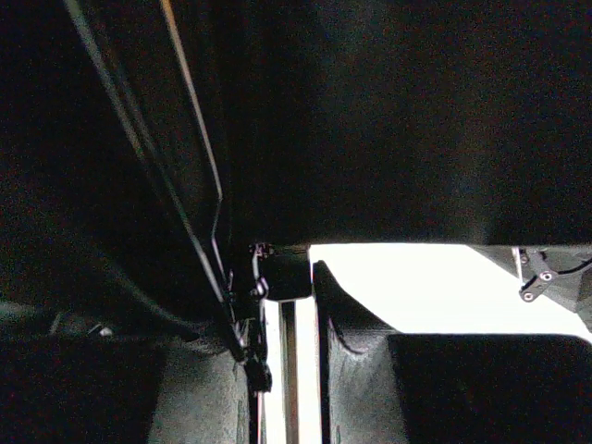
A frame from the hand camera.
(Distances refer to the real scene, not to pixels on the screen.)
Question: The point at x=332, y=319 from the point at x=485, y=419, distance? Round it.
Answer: Between the point at x=332, y=319 and the point at x=485, y=419, the distance is 6 centimeters.

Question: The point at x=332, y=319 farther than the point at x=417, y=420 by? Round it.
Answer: Relative to the camera, the point at x=332, y=319 is deeper than the point at x=417, y=420 by 5 centimeters.

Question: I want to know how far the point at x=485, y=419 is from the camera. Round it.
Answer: From the viewpoint of this photo, the point at x=485, y=419 is 3 centimeters away.

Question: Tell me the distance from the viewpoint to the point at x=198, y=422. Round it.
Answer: Looking through the camera, the point at x=198, y=422 is about 3 centimeters away.

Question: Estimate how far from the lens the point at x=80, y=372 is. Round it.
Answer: The z-distance from the camera to the point at x=80, y=372 is 3 centimeters.

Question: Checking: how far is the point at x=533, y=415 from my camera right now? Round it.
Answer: The image puts the point at x=533, y=415 at a depth of 3 centimeters.

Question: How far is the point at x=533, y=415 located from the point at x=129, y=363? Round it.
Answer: The vector from the point at x=533, y=415 to the point at x=129, y=363 has a length of 4 centimeters.

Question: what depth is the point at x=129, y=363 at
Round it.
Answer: The point at x=129, y=363 sits 3 centimeters from the camera.

